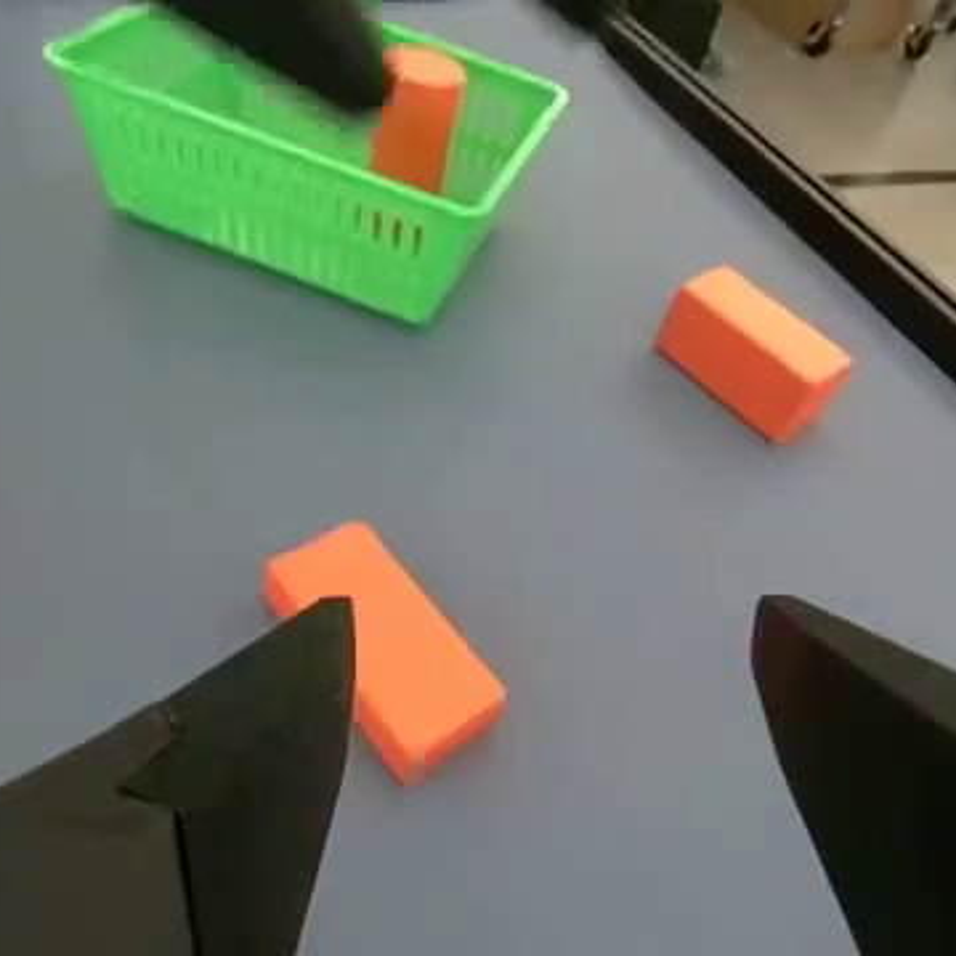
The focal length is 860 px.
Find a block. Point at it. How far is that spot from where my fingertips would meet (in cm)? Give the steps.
Where the fingertips would meet: at (556, 626), depth ~ 10.9 cm
Block: at (383, 646), depth ~ 19.8 cm
Forward = object depth - fingertip depth = 19.8 - 10.9 = 8.9 cm
Right of the fingertips ~ -3.1 cm
Down from the fingertips ~ 2.0 cm
Distance = sqrt(forward**2 + right**2 + down**2) = sqrt(8.9**2 + (-3.1)**2 + 2.0**2) = 9.6 cm
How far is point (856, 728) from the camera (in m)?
0.082
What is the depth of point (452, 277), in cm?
30.1
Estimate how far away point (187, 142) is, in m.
0.272
